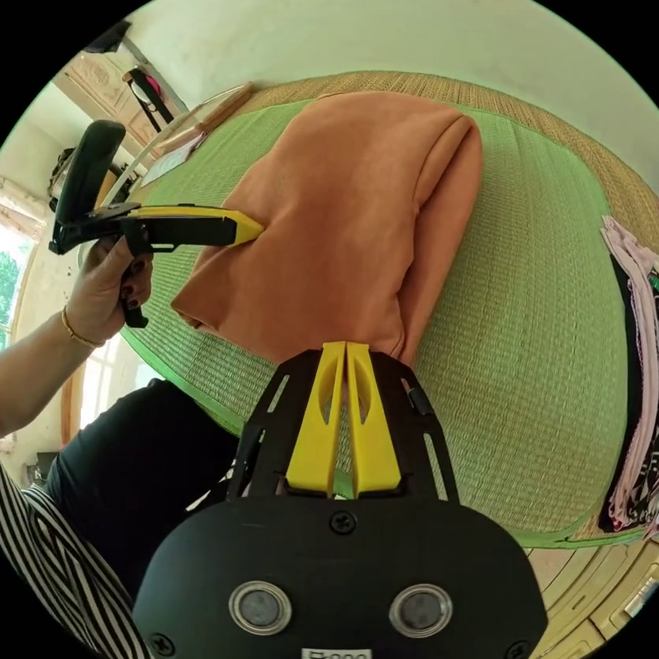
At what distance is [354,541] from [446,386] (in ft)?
0.557

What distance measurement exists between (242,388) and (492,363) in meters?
0.248

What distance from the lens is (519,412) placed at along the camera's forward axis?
0.144 m

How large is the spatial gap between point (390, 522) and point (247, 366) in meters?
0.211

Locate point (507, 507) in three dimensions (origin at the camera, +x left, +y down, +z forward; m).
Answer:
(-0.165, 0.162, 0.119)

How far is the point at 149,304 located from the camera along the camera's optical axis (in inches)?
12.50

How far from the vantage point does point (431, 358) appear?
0.609ft

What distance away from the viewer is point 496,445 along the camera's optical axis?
0.465 feet

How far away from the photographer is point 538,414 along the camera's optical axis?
0.454ft

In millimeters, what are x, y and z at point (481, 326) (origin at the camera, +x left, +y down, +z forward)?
(-143, -6, 179)

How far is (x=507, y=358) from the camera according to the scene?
0.161 metres

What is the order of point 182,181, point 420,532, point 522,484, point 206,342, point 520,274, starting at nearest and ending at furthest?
point 420,532 → point 522,484 → point 520,274 → point 206,342 → point 182,181

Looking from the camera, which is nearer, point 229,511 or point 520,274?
point 229,511

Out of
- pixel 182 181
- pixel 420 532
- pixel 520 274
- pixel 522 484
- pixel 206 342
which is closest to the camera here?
pixel 420 532

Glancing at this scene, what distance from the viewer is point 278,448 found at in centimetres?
6.5

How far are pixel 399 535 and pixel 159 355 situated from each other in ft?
1.165

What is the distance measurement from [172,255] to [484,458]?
522 mm

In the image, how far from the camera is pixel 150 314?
0.308 m

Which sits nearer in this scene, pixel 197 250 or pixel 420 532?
pixel 420 532

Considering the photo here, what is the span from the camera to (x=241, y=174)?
1.189ft

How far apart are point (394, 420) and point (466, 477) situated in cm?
14.9

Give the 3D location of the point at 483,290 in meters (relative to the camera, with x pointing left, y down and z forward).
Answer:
(-0.152, -0.042, 0.187)

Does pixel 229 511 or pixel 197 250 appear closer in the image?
pixel 229 511
